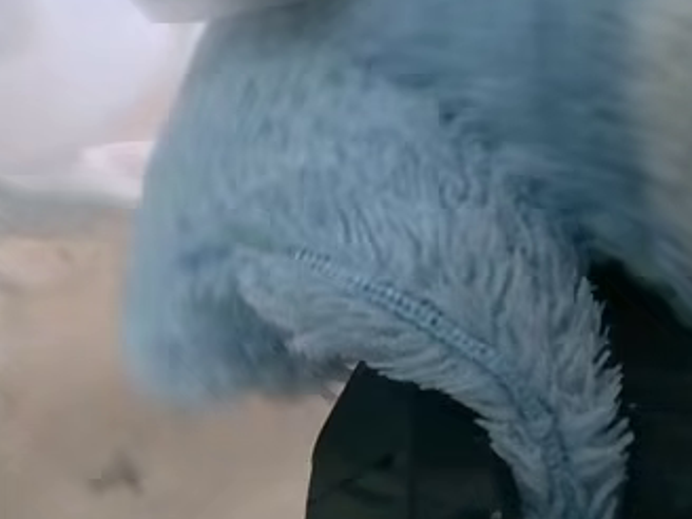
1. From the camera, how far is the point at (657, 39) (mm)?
roughly 61 mm
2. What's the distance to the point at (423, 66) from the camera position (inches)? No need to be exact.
roughly 3 in
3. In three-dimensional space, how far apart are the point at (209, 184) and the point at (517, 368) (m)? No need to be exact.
roughly 0.03 m
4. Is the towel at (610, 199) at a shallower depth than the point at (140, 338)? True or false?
true
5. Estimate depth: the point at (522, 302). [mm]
roughly 62 mm
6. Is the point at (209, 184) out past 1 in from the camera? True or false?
true
